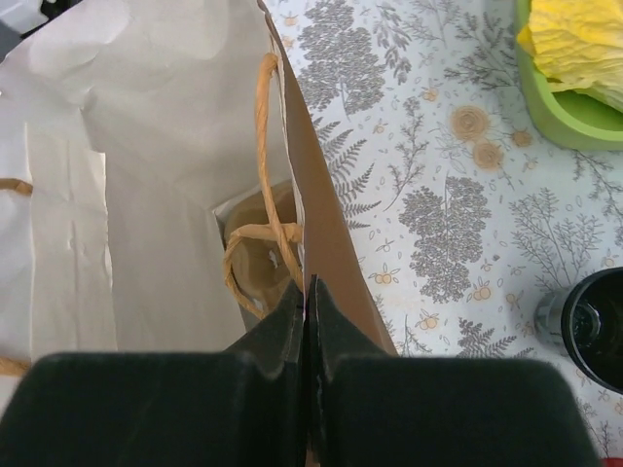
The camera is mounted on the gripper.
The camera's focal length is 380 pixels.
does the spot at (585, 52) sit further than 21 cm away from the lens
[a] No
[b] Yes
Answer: b
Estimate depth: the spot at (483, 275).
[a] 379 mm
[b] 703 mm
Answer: a
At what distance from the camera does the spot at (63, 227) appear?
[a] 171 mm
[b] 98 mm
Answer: a
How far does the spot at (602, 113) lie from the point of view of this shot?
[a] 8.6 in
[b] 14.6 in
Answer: b
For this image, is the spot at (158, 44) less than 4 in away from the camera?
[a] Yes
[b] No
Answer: b
